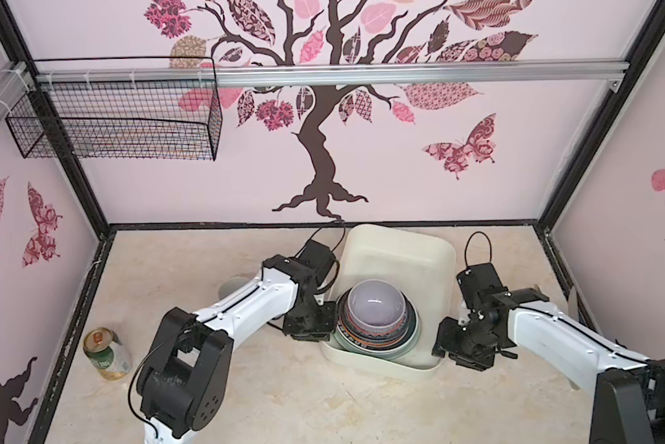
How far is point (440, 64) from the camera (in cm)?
94.9
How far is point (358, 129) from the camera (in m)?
1.074
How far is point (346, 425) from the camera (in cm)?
90.0
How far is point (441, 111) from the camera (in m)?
1.042
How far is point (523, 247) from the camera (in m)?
1.195
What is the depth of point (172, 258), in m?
1.161
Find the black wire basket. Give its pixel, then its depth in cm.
(82, 107), 95.3 cm
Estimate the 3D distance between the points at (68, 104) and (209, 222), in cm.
44.5
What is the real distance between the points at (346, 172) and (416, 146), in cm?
18.0
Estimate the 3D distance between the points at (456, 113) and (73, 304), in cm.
100.5
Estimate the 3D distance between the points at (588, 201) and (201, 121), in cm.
94.5
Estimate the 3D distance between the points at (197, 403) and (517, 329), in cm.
43.5
